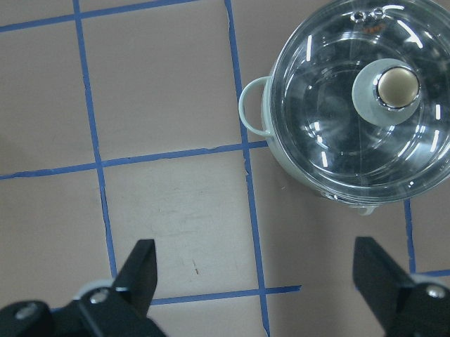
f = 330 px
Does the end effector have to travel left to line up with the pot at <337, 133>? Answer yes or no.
no

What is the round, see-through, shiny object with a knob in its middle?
It is a clear lid, most likely glass, sitting on a pot.

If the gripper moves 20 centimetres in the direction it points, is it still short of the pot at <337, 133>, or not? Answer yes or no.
yes

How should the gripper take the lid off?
Grip the knob at its centre, lift it straight up, and set it down gently since it may be glass.

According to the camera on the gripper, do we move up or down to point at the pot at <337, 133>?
up

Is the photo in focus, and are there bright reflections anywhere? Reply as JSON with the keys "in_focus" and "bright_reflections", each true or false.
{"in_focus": true, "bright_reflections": true}

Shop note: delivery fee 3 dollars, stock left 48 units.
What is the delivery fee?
3 dollars

